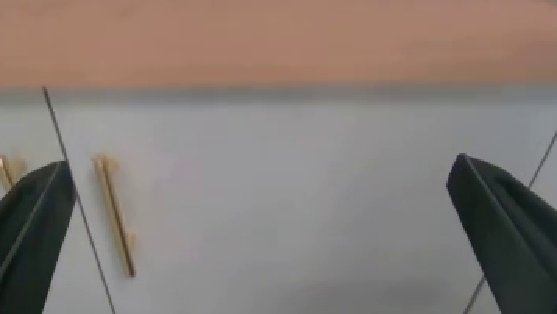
how far away is the worktop at 119,5 from the camera in this shot
Measure in centimeters. Tell me briefly.
Estimated at 38.0 centimetres.
Guess how far the spot at pixel 431,261 is from the lens. Measure in centimeters. Tell me briefly.
Estimated at 47.1 centimetres.
From where the camera is, is the pale cabinet doors at 275,271 the more distant one compared to the spot at pixel 351,164? Reply YES or NO.
YES
